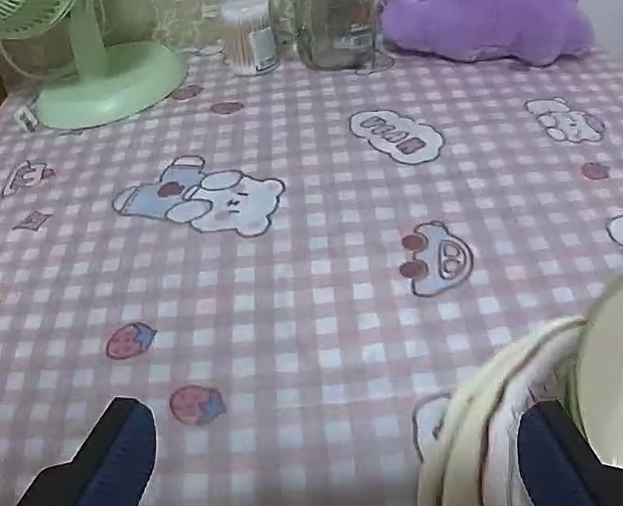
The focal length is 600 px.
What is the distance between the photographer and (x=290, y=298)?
1.181 ft

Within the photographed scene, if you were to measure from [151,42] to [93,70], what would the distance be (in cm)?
9.3

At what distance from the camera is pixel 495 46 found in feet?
1.854

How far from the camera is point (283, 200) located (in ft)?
1.421

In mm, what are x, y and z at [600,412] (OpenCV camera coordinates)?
(85, 47, 157)

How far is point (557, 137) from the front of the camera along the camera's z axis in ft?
1.535

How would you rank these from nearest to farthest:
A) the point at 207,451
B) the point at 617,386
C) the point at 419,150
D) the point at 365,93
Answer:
1. the point at 617,386
2. the point at 207,451
3. the point at 419,150
4. the point at 365,93

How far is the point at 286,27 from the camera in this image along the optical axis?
57.3 centimetres

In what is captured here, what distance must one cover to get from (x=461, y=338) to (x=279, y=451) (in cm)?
11.9

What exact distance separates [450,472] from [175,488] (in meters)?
0.135

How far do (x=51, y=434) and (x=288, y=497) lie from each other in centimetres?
13.9

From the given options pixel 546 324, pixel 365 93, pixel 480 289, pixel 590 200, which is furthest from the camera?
pixel 365 93

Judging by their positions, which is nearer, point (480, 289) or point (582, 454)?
point (582, 454)

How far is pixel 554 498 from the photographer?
90 mm

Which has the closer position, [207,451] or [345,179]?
[207,451]

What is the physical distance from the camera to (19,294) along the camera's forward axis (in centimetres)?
38.4

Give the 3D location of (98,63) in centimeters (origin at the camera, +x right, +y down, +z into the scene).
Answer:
(-22.7, -20.1, 58.1)

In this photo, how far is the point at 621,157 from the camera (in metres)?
0.440

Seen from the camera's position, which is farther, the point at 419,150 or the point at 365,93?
the point at 365,93

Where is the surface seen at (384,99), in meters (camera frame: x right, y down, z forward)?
(0.067, -0.141, 0.533)

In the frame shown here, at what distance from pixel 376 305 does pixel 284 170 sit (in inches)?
6.16

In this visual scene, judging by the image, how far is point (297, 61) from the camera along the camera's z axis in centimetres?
61.8

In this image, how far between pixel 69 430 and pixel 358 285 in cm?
19.1
